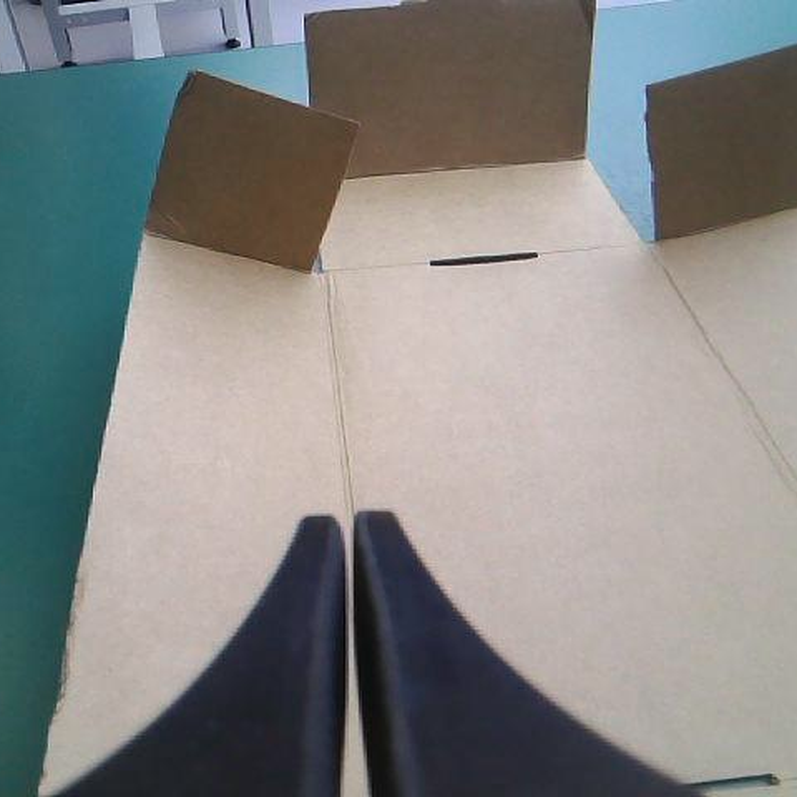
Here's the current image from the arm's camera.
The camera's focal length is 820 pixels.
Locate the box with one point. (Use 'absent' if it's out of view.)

column 528, row 432

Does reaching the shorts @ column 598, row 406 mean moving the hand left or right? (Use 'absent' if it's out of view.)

absent

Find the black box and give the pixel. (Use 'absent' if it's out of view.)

absent

